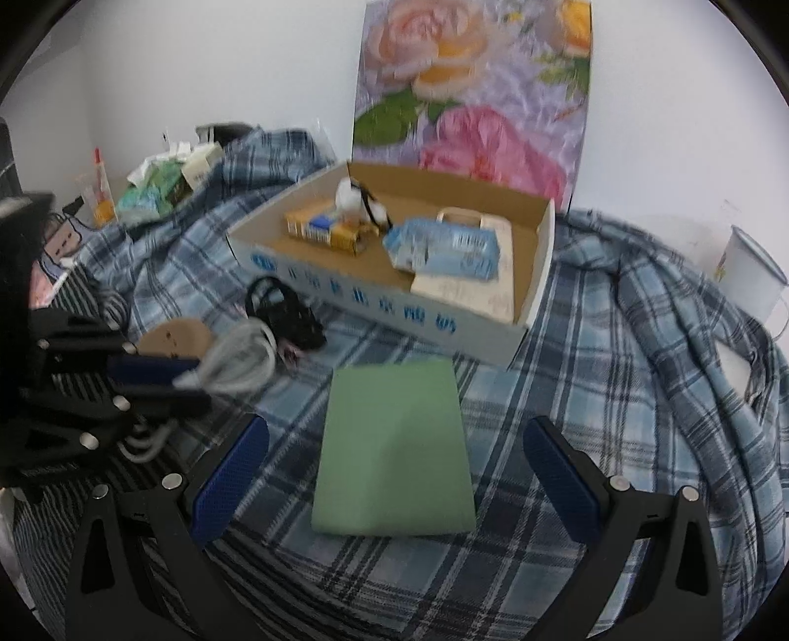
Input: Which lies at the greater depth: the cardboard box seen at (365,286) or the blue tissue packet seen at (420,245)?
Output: The blue tissue packet sits farther back.
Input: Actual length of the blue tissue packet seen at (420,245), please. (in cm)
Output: I'd guess 8.3 cm.
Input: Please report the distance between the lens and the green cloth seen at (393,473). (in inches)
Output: Its depth is about 4.9 in.
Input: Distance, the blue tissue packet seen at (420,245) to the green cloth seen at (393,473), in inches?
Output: It's about 5.8 in.
